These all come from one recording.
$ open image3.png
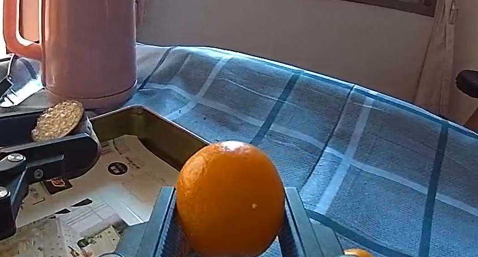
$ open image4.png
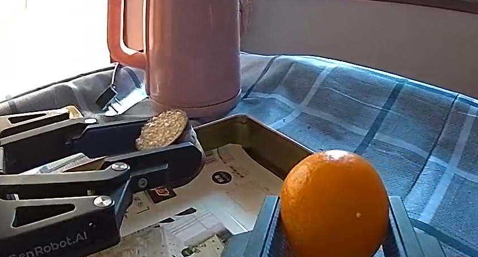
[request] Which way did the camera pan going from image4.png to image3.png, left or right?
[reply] Right.
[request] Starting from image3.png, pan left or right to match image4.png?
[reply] Left.
